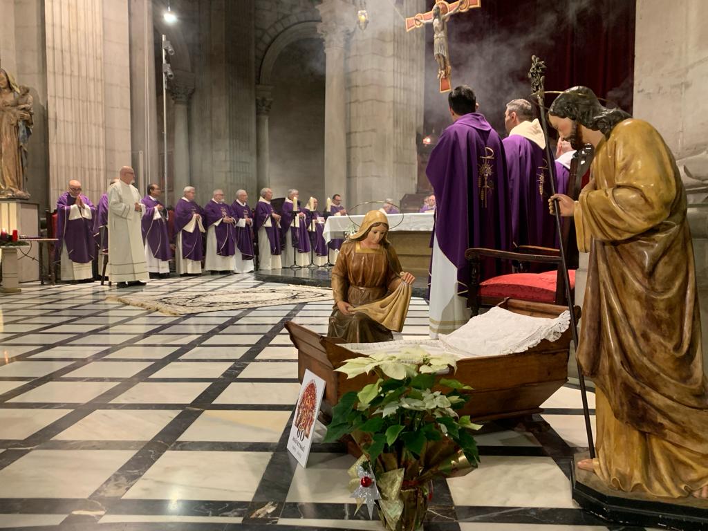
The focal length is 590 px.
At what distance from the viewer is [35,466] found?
248 centimetres

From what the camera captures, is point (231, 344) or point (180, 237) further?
point (180, 237)

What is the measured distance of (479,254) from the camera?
4.21 meters

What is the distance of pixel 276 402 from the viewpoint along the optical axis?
3.40 metres

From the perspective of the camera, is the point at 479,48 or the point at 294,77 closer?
the point at 479,48

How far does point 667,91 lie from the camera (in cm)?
289

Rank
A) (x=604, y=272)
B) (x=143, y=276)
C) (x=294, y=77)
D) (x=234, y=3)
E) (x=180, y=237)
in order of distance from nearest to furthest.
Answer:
(x=604, y=272) < (x=143, y=276) < (x=180, y=237) < (x=234, y=3) < (x=294, y=77)

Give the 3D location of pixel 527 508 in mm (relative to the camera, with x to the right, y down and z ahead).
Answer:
(609, 852, 2051)

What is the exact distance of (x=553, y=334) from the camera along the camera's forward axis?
9.04ft

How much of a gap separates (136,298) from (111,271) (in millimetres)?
2325

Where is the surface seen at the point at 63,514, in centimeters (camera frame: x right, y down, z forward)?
(-101, 86, 203)

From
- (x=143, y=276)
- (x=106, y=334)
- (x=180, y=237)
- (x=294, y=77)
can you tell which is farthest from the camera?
(x=294, y=77)

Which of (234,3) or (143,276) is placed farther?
(234,3)

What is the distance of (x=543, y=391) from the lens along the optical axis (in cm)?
284

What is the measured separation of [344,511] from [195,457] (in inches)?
33.0

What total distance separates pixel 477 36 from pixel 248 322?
8806 millimetres

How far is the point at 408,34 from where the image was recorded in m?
14.7

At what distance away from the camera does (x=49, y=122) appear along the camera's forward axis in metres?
11.5

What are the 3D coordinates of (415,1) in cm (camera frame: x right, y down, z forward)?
(149, -642, 1420)

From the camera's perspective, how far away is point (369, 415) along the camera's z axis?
1828mm

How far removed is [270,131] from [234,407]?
21.1 metres

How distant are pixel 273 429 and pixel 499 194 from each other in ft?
9.32

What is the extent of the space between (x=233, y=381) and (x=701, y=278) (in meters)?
2.77
